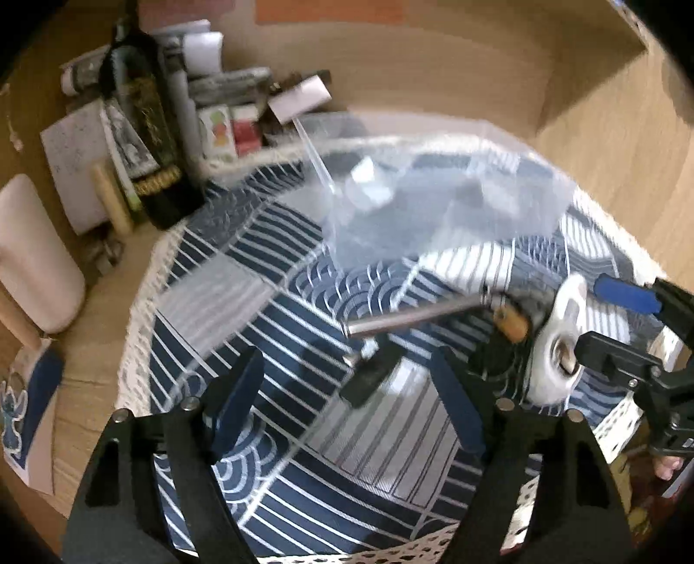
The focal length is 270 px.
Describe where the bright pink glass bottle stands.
The bottle is dark rather than bright pink, and it stands at the back left, beside a pile of small items.

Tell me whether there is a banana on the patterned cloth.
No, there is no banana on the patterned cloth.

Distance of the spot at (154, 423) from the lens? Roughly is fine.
0.06 metres

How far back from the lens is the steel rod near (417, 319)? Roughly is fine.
0.16 metres

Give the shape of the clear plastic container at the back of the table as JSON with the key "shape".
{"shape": "rectangular"}

